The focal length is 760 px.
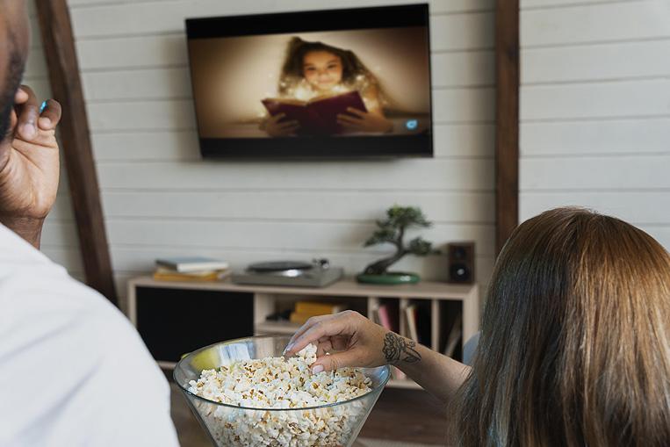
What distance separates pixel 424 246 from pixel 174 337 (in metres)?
1.39

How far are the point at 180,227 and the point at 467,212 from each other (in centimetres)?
155

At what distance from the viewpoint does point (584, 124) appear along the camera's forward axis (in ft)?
11.0

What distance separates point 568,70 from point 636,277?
8.31 ft

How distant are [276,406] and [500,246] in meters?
2.55

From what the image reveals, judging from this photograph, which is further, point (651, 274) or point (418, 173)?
point (418, 173)

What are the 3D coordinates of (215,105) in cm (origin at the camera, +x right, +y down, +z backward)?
(-61, -60, -385)

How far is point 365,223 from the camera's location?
12.4ft

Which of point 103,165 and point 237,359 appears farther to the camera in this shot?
point 103,165

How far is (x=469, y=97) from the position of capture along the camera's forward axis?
3.52 meters

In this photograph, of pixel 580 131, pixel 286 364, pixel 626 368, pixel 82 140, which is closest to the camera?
pixel 626 368

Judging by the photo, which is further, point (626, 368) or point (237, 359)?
point (237, 359)

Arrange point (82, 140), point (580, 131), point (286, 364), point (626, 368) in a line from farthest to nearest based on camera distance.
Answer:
1. point (82, 140)
2. point (580, 131)
3. point (286, 364)
4. point (626, 368)

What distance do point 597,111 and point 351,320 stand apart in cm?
234

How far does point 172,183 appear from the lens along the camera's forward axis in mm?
4094

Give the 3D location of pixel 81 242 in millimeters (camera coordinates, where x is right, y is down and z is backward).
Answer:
(-1418, 108, -4246)

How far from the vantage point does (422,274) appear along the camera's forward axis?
377 cm

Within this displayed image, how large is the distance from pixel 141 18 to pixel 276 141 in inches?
39.0

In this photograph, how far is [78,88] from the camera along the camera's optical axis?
409cm

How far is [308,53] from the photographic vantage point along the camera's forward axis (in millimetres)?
3627

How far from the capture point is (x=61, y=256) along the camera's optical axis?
4434mm

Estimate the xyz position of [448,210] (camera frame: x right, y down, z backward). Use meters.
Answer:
(0.55, -0.06, -3.66)

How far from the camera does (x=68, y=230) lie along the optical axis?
4.37 m
